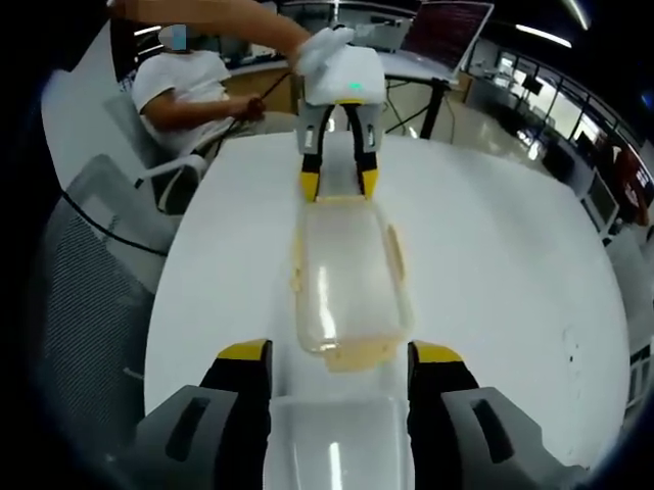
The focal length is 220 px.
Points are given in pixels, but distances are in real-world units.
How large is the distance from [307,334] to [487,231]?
28.8 cm

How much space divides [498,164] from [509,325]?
1.365 ft

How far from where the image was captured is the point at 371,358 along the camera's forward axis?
0.576 feet

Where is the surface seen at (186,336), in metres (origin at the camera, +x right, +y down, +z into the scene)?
(-0.158, 0.093, 0.174)

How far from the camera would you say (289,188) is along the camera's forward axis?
295 millimetres

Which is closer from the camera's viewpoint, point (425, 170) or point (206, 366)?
point (206, 366)

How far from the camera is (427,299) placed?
0.210m

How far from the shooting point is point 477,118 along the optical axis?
2714 millimetres

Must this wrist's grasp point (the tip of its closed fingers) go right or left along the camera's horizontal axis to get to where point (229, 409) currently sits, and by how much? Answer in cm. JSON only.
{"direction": "left", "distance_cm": 4.5}

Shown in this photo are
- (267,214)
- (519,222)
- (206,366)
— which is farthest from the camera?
(519,222)

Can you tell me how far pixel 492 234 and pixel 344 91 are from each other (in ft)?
0.923

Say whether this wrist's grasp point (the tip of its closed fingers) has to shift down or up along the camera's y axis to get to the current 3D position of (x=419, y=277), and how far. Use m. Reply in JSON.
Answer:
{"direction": "up", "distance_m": 0.024}

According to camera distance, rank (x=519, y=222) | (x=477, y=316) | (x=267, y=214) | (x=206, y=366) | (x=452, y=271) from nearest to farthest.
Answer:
1. (x=206, y=366)
2. (x=477, y=316)
3. (x=452, y=271)
4. (x=267, y=214)
5. (x=519, y=222)

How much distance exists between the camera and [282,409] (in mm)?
147

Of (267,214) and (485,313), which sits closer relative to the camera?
(485,313)

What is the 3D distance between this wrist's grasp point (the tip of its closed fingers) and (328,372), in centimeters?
7.1

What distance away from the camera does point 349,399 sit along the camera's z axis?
6.11 inches

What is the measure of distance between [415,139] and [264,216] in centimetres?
35.7

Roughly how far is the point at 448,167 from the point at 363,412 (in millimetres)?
406

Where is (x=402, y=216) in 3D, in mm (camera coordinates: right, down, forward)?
(86, -41, 272)

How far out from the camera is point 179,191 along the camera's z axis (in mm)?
655

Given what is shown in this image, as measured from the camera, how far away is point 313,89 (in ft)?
0.493

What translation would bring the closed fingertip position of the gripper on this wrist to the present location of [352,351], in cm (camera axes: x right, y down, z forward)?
(0.3, 3.7, 5.1)

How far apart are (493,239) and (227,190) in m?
0.407

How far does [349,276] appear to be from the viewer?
0.221m

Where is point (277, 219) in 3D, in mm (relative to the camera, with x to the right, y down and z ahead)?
(-73, -35, 261)

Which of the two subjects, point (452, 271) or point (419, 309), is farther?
point (452, 271)
